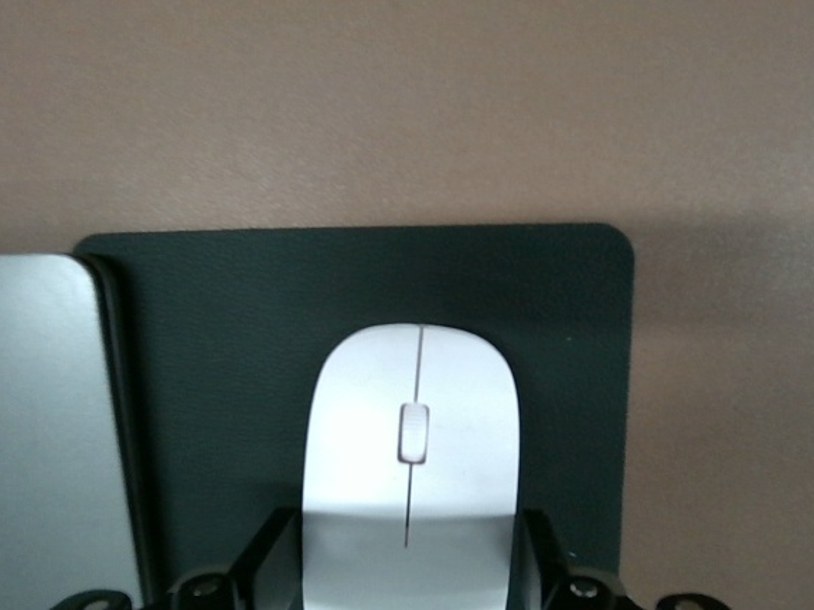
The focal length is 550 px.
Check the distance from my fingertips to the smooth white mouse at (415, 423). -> 4.4 centimeters
